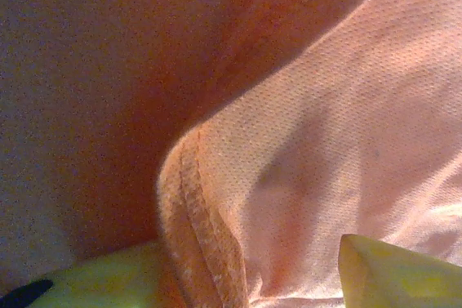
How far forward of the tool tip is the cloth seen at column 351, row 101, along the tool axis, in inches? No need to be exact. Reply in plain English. The along-axis distance from the fingertips to the cloth seen at column 351, row 101 works out to 1 inch.
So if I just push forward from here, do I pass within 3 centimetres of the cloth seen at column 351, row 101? Nope.
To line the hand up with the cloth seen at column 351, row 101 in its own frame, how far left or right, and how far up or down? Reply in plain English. To center the cloth seen at column 351, row 101 on the tool axis, the gripper moves 2.5 centimetres right and 3.8 centimetres up.
